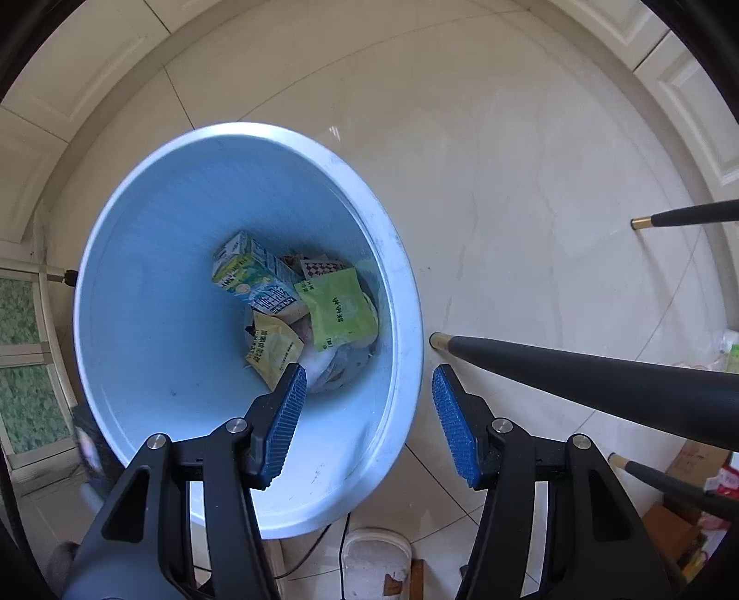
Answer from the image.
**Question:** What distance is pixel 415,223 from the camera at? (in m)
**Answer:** 0.381 m

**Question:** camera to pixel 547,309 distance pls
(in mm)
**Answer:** 370 mm

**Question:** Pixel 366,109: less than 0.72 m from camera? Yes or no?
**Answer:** yes

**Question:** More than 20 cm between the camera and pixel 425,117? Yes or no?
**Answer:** yes

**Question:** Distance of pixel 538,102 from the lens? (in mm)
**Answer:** 372 mm

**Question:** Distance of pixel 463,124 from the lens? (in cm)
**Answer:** 37.9 cm

